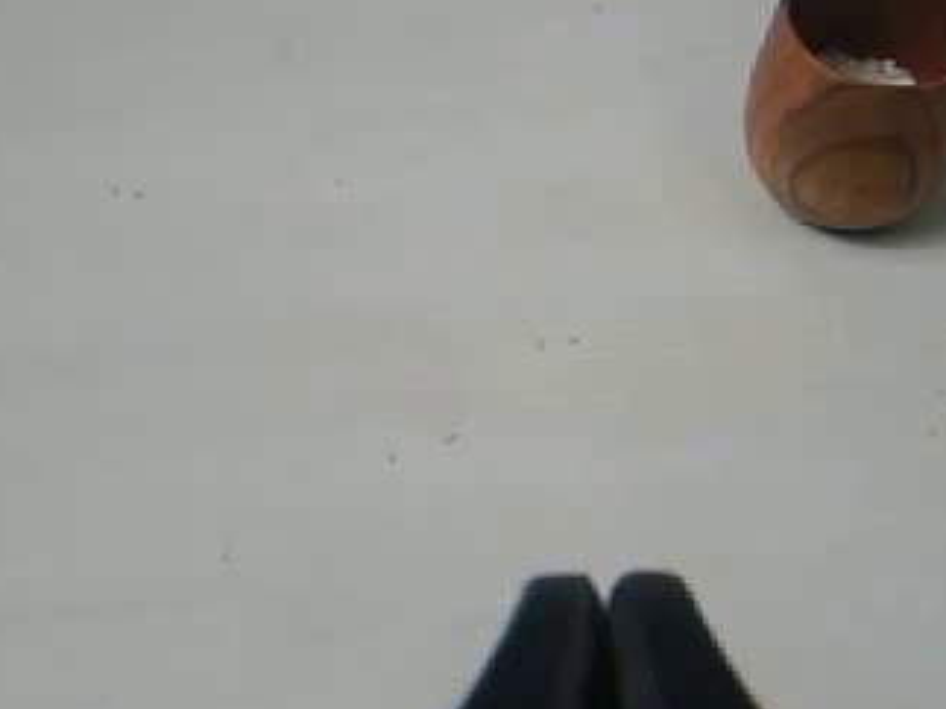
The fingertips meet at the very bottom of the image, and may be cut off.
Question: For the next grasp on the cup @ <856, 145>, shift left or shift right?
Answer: Right

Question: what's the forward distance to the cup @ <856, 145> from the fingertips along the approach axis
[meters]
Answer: 0.34 metres

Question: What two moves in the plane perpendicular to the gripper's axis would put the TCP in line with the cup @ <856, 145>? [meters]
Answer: Right 0.08 metres and down 0.04 metres

